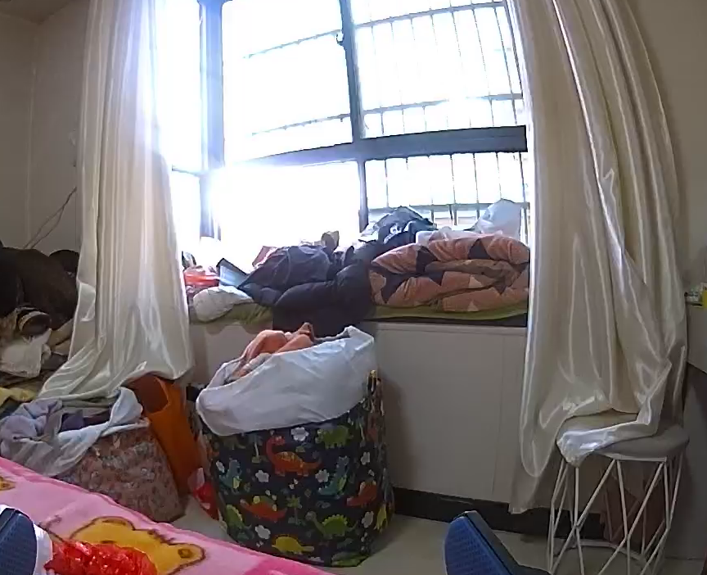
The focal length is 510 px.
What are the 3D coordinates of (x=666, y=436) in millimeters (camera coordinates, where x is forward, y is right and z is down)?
(993, 769, 301)

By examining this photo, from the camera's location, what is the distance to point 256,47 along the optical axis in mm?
2686

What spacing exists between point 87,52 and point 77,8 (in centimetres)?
81.3

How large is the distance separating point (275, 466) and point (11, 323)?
1.130 meters

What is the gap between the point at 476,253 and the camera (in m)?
1.522

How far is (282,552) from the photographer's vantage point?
1230 mm

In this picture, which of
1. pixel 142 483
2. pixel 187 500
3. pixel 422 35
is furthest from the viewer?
pixel 422 35

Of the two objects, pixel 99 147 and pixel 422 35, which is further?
pixel 422 35

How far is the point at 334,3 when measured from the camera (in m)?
2.464

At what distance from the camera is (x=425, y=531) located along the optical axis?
144.1 centimetres

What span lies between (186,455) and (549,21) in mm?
1877

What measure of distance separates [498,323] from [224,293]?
1022 mm

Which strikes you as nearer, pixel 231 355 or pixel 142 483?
pixel 142 483

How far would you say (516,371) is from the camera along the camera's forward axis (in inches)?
55.94

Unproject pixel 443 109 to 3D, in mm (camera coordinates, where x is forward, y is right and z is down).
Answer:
(2282, 458, -852)

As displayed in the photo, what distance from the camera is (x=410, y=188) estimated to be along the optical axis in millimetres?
2357

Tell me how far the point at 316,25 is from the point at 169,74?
86.2 cm

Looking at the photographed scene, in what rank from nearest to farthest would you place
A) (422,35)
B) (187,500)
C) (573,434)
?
(573,434) → (187,500) → (422,35)

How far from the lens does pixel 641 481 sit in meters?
1.034

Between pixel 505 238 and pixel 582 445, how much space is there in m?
0.656

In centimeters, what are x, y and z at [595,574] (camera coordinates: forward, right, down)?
(108.6, 70.3, 71.2)

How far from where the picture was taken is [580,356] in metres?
1.269

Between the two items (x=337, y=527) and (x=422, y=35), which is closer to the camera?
(x=337, y=527)
